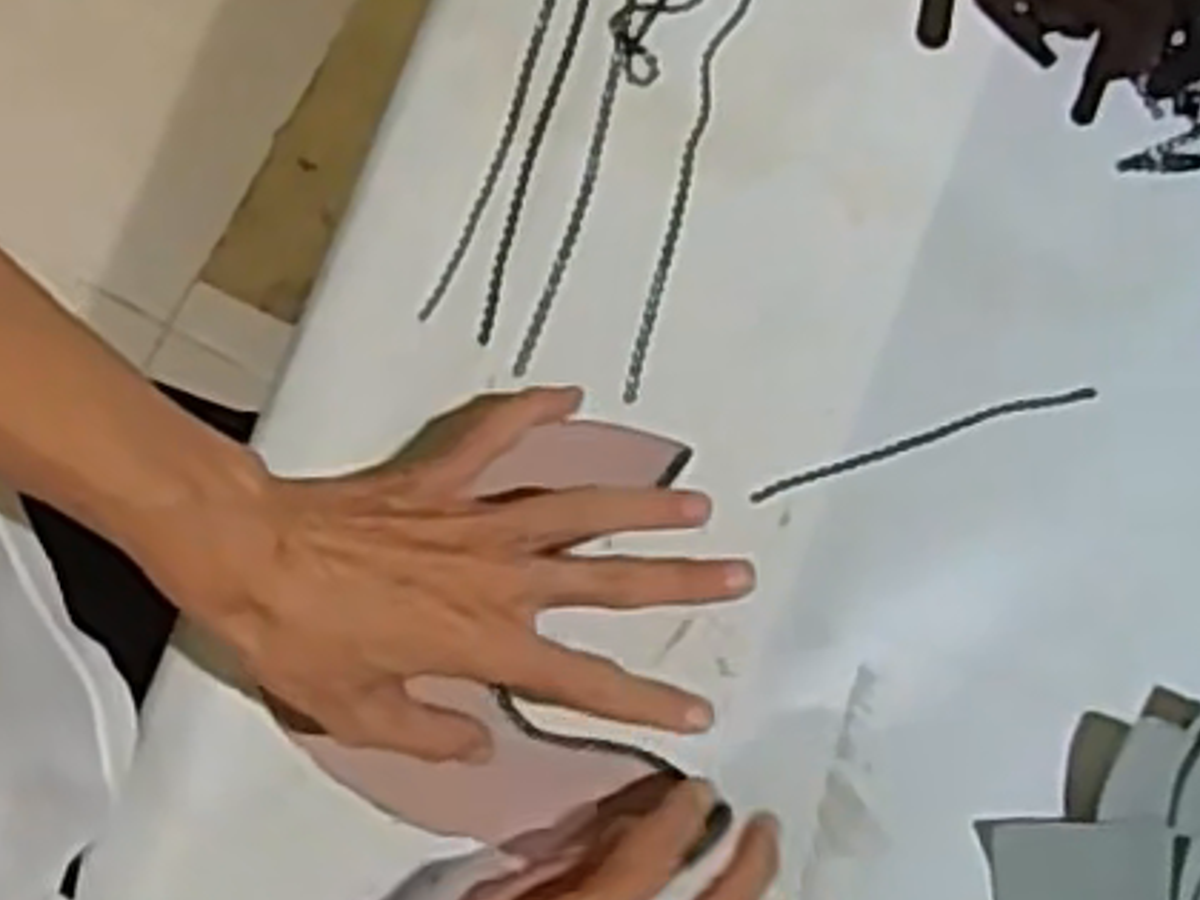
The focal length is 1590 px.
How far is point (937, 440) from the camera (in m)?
0.628
